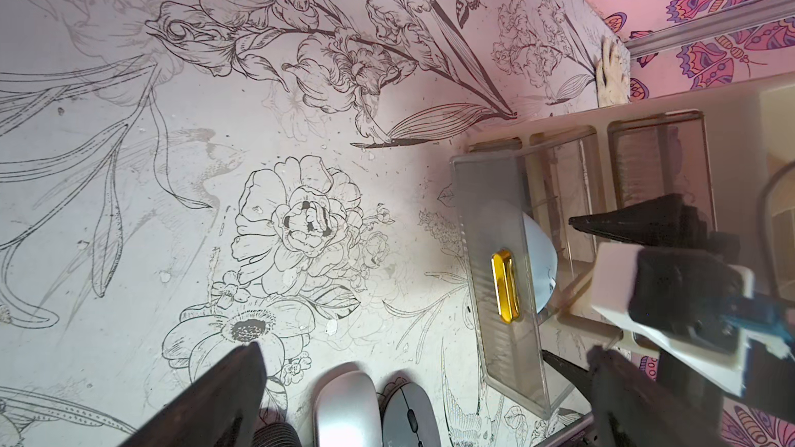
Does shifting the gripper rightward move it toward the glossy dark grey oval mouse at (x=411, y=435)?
no
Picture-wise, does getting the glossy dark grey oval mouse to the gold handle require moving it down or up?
up
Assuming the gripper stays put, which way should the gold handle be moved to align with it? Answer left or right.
left
